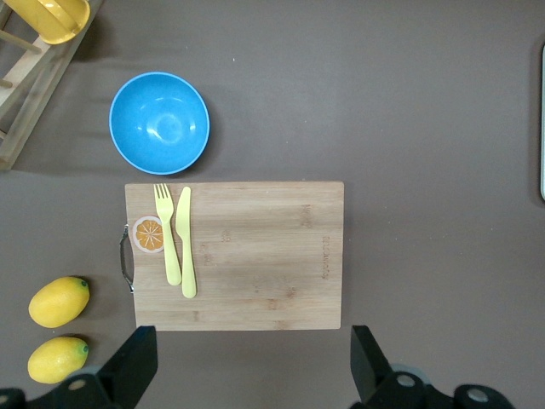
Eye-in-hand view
Compared with the wooden cutting board at (267, 238), is the orange at (146, 229) on the right or the left in the picture?
=> Left.
In the robot's view, is the orange at (146, 229) narrower than 82 mm? Write 1 for yes and 0 for no.
=> 1
